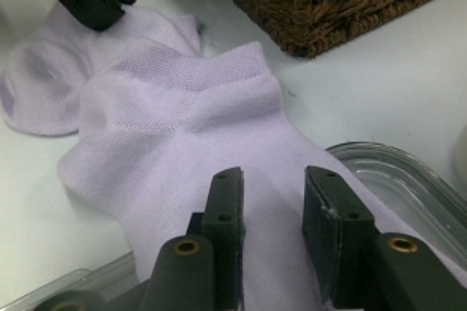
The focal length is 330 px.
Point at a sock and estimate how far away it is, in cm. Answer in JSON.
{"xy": [67, 50], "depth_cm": 17.2}
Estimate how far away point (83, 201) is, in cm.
12.3
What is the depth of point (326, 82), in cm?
15.6
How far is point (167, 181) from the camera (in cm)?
11.8
